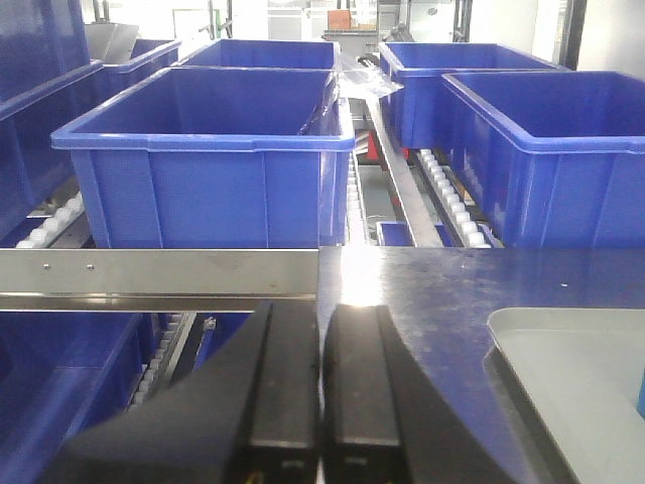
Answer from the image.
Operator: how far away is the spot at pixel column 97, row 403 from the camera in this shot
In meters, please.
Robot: 0.940 meters
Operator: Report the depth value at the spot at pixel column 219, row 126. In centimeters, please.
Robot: 101.0 centimeters
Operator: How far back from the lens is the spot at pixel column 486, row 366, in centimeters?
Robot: 39.2 centimeters
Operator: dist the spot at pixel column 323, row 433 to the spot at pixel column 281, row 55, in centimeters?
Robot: 138.5 centimeters
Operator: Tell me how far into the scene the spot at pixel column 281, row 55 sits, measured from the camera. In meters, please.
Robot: 1.376 meters
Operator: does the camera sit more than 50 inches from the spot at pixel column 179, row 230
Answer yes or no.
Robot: no
